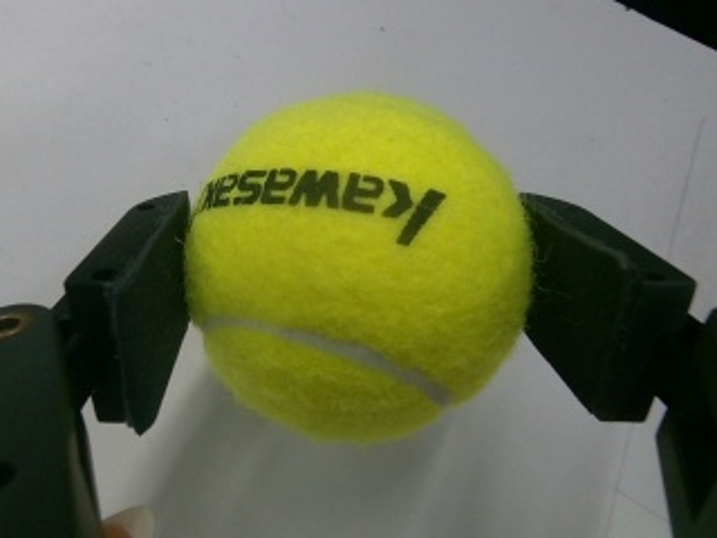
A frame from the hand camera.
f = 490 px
Query: The point at (x=95, y=346) is how far from the camera? Answer in a sentence.
Result: By my estimate, the point at (x=95, y=346) is 72 millimeters from the camera.
Query: The point at (x=408, y=420) is how far from the camera? Answer in a sentence.
Result: By my estimate, the point at (x=408, y=420) is 88 millimeters from the camera.
Query: The point at (x=453, y=413) is how far from the camera? Answer in a sentence.
Result: By my estimate, the point at (x=453, y=413) is 148 millimeters from the camera.
